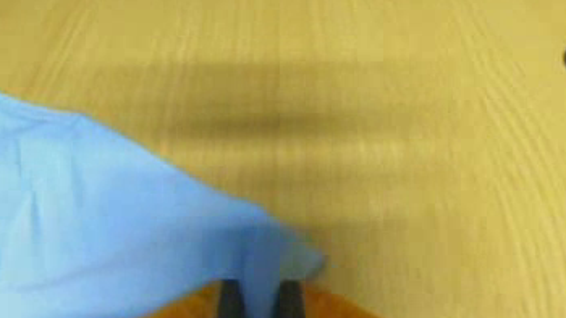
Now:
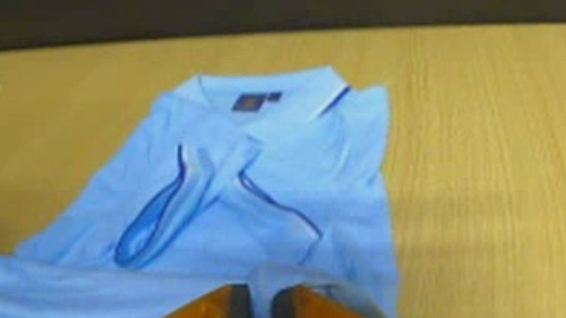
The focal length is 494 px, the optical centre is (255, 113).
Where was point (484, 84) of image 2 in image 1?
[220, 53]
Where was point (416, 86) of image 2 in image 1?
[85, 59]
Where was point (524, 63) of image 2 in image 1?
[322, 7]
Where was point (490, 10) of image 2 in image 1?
out of view
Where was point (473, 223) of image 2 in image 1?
out of view
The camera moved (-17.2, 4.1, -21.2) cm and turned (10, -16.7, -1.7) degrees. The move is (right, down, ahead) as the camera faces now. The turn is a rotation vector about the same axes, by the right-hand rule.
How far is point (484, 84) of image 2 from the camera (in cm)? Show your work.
Same point in image 1: (220, 53)
Lens distortion: too large to triangulate
Estimated depth ~ 44.4 cm
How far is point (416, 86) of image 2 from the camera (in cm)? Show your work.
Same point in image 1: (85, 59)
Lens distortion: too large to triangulate
Estimated depth ~ 46.6 cm
